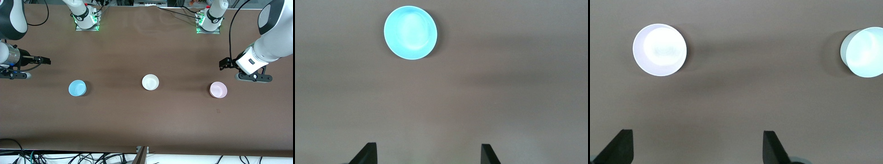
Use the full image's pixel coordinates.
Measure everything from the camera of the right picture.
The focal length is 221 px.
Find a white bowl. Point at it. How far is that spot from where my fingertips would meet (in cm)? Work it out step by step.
Where the fingertips would meet: at (698, 134), depth ~ 16.4 cm
White bowl: at (866, 51), depth ~ 53.0 cm
Forward = object depth - fingertip depth = 53.0 - 16.4 = 36.6 cm
Right of the fingertips ~ 38.2 cm
Down from the fingertips ~ -6.2 cm
Total distance = sqrt(forward**2 + right**2 + down**2) = sqrt(36.6**2 + 38.2**2 + (-6.2)**2) = 53.3 cm
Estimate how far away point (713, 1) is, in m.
0.51
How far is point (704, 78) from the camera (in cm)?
54.8
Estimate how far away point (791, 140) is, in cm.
58.9
